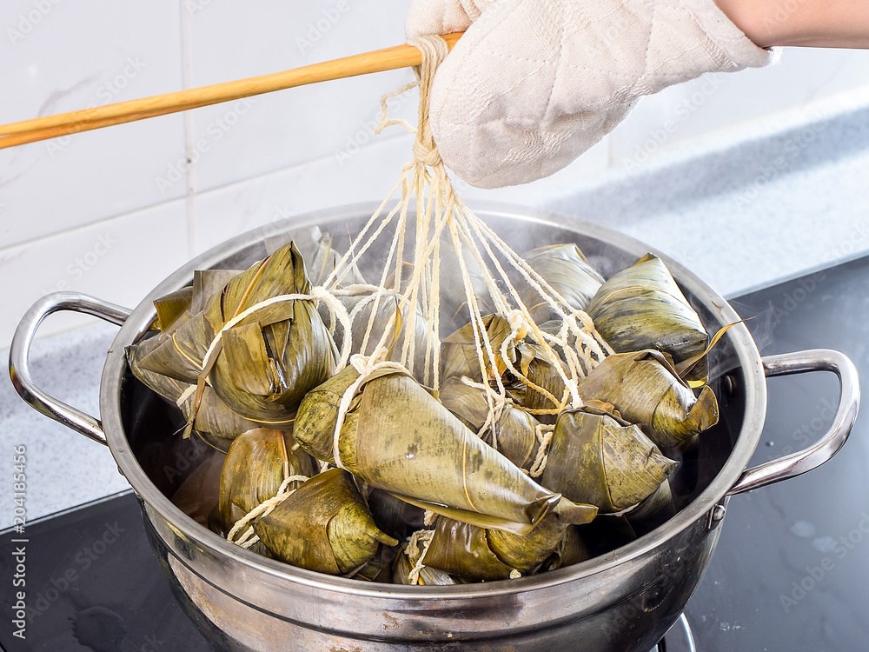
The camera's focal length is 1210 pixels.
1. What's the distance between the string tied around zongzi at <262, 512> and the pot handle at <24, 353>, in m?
0.149
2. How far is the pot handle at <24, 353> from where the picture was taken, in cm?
60.2
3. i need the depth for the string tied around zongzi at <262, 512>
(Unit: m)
0.561
